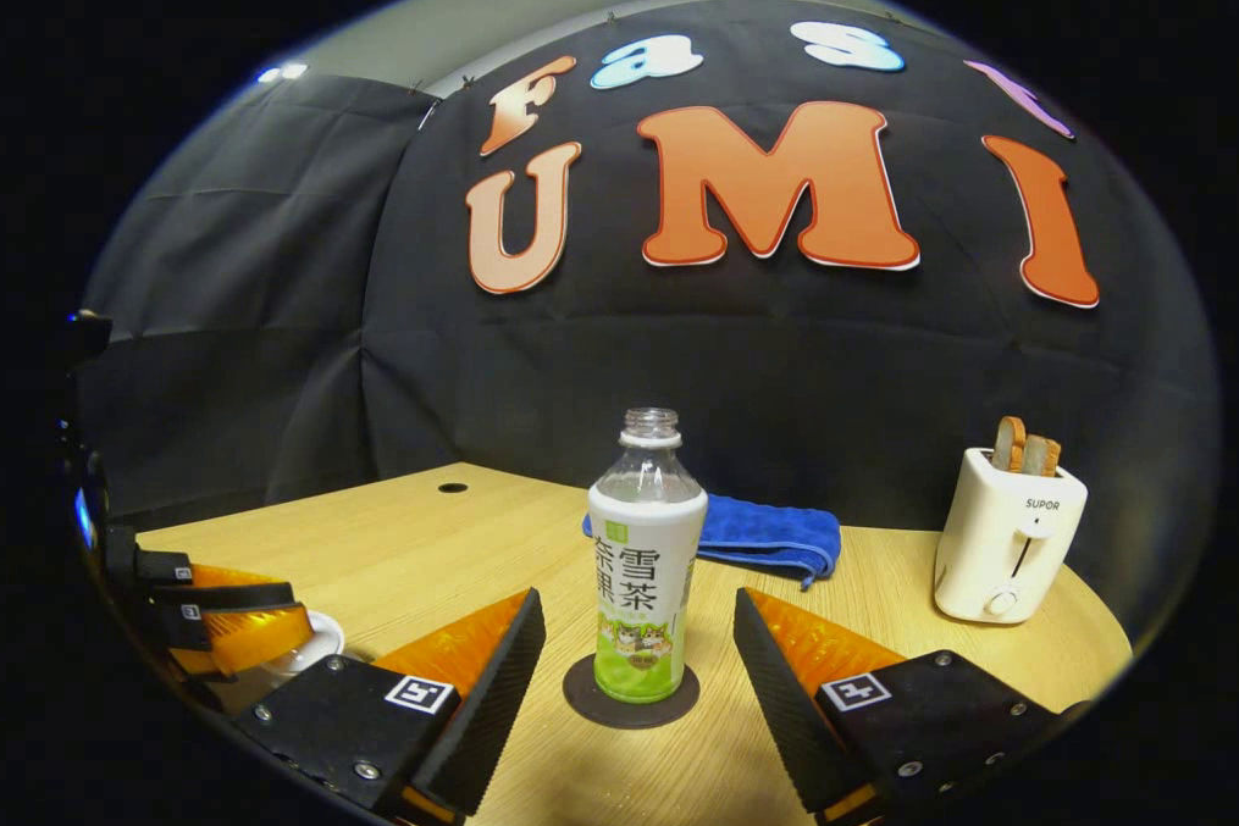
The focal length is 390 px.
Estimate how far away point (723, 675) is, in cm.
20.8
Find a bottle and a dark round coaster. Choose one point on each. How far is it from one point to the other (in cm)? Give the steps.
Bottle: pixel (645, 495), depth: about 15.1 cm
Dark round coaster: pixel (612, 713), depth: about 16.9 cm
Gap across the image: about 15.6 cm
Depth gap = 16.9 - 15.1 = 1.8 cm
Straight-line distance = sqrt(gap across the image^2 + depth gap^2) = sqrt(15.6^2 + 1.8^2) = 15.7 cm
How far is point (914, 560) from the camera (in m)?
0.323
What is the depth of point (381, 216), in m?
0.735
